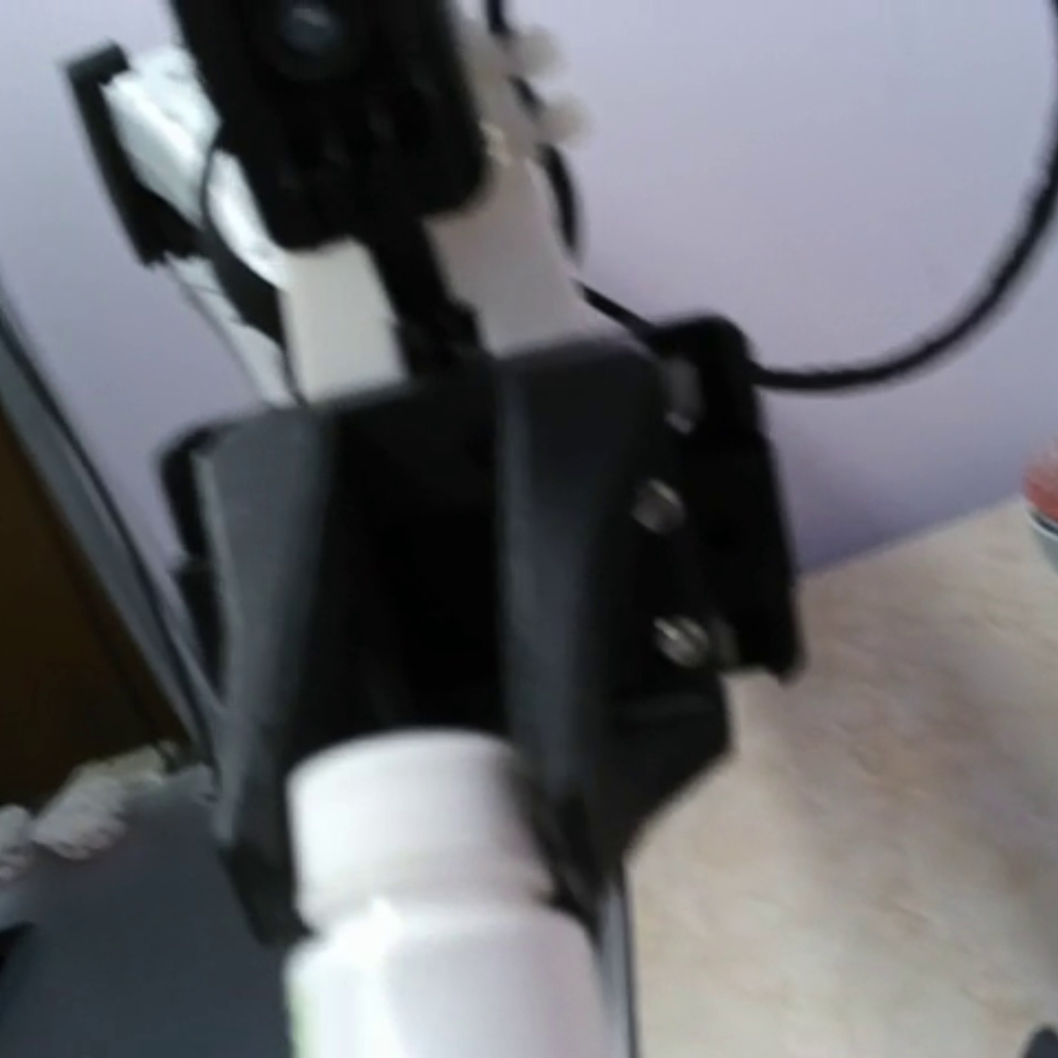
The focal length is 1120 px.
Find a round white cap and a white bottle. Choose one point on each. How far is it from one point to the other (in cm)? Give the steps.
Round white cap: at (417, 805), depth ~ 9.9 cm
White bottle: at (437, 957), depth ~ 9.0 cm
Difference across the image ~ 1.1 cm
Depth difference = 9.9 - 9.0 = 0.9 cm
Distance = sqrt(difference across the image**2 + depth difference**2) = sqrt(1.1**2 + 0.9**2) = 1.4 cm
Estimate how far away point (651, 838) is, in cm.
54.4
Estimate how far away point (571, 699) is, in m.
0.109
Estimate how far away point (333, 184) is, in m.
0.151
